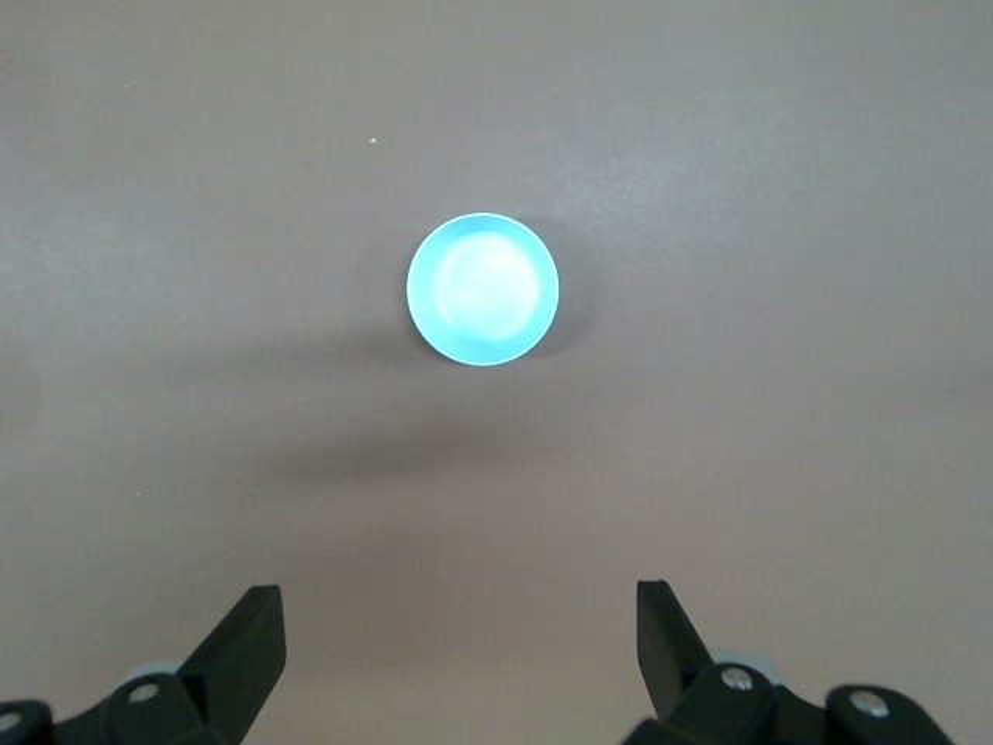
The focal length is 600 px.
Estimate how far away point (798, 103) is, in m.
0.48
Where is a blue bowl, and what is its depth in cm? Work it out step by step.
Pixel: (484, 278)
Opposite edges: (482, 213), (482, 365)
Size in the image = 365 - 213 = 152 px
True size ≈ 12.5 cm
Distance = focal length * true size / size in the image = 600 * 12.5 / 152 = 49.3 cm
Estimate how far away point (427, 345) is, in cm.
52.9
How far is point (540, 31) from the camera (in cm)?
47.5
